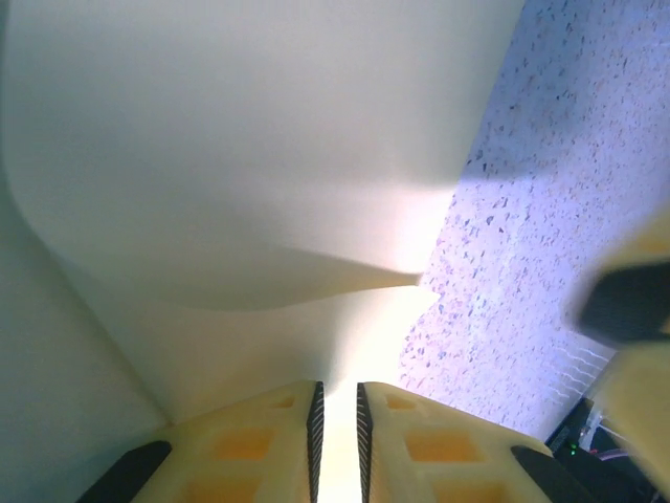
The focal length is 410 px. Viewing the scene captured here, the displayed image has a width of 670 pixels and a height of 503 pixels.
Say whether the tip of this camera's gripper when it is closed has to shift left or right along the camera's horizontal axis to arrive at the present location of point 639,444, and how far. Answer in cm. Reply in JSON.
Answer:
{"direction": "right", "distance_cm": 4.8}

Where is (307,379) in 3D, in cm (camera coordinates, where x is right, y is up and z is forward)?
(-0.6, -2.9, 9.2)

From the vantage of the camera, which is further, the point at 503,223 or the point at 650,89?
the point at 650,89

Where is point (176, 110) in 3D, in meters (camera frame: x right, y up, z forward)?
(-0.021, 0.019, 0.054)

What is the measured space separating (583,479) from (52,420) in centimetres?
43.4

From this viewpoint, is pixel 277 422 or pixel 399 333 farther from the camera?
pixel 399 333

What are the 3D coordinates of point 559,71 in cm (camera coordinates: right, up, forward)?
(7.3, 5.8, 13.1)

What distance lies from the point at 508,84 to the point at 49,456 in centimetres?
12.7

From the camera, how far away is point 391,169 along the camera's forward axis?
0.289 ft

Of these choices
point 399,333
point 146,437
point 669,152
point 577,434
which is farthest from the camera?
point 577,434

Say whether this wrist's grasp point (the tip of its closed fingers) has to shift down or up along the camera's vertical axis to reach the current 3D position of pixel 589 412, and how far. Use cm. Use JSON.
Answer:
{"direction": "down", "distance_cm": 13.6}

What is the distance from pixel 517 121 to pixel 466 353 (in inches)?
3.37

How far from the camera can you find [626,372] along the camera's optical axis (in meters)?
0.070

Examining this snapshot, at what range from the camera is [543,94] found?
0.422 feet

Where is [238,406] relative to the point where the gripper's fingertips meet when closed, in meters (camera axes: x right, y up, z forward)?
(-0.019, 0.005, -0.017)

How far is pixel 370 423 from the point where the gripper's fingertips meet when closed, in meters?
0.021

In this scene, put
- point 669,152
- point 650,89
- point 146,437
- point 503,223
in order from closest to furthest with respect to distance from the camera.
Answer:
point 146,437 → point 503,223 → point 650,89 → point 669,152

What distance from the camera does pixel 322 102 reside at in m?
0.070

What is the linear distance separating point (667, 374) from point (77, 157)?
0.091 meters

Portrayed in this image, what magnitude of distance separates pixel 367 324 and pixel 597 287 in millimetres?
50

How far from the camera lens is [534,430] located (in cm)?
30.9

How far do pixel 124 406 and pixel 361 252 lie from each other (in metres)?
0.053

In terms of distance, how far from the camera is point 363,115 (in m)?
0.077

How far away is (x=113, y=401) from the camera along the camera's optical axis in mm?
61

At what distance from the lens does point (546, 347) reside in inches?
9.66

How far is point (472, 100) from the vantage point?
0.101 metres

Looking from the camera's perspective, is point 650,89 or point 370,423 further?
point 650,89
